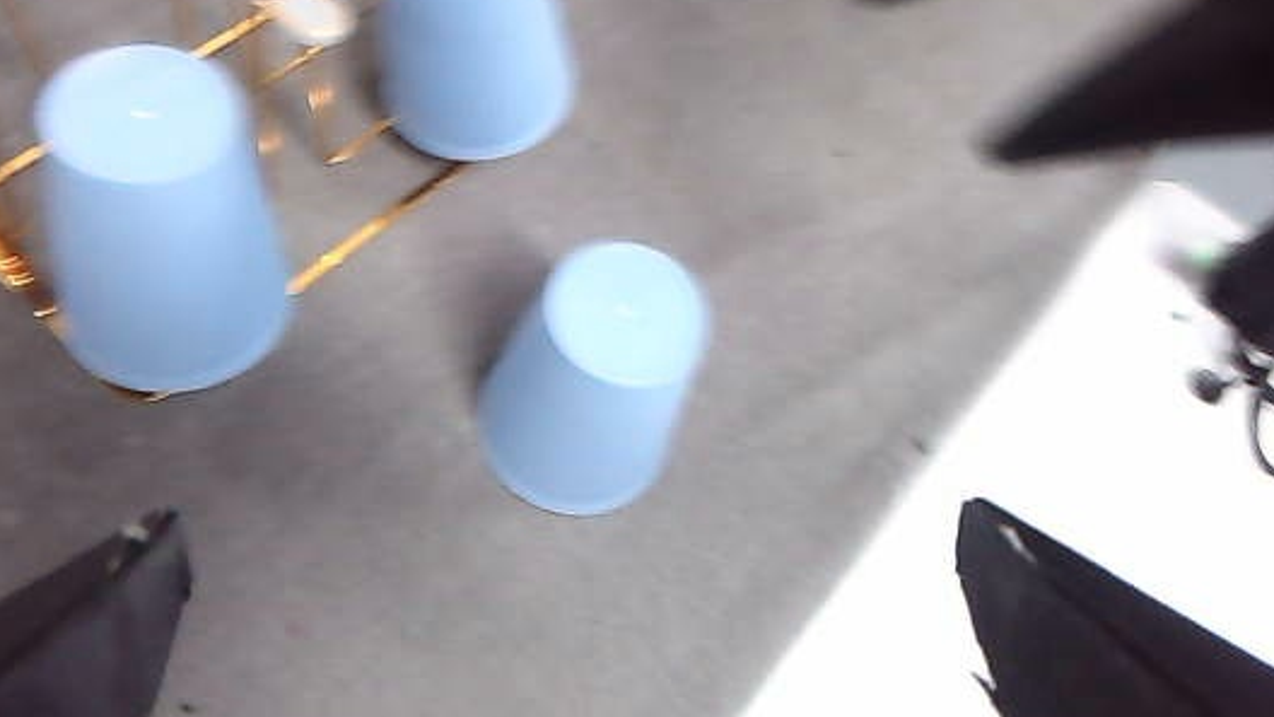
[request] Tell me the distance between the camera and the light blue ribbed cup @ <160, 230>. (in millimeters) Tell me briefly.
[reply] Looks like 343 millimeters.
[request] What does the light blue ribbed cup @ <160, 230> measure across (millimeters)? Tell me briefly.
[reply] Looks like 70 millimeters.
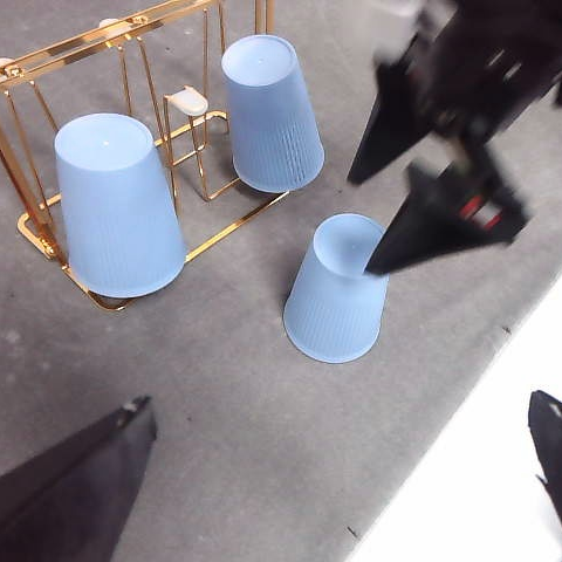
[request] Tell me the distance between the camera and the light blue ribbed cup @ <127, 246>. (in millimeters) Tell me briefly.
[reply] Looks like 357 millimeters.
